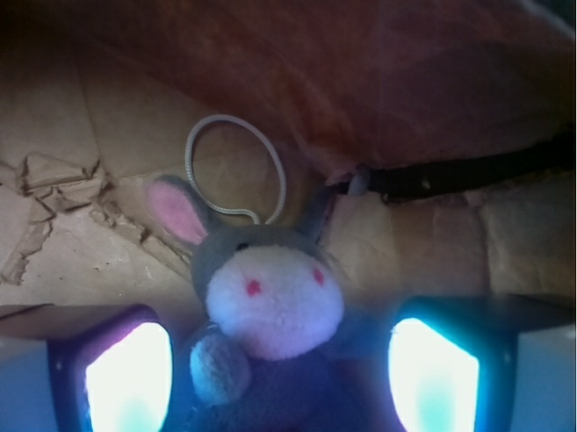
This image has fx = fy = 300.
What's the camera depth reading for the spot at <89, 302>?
Maybe 8.5 cm.

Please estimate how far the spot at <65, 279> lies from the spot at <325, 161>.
About 8.8 cm.

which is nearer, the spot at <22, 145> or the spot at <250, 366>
Should be the spot at <250, 366>.

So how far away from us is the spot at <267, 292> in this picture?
It's 6.4 cm away.

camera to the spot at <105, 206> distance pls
Maybe 9.0 cm.

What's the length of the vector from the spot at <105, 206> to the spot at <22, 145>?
They're about 3.3 cm apart.

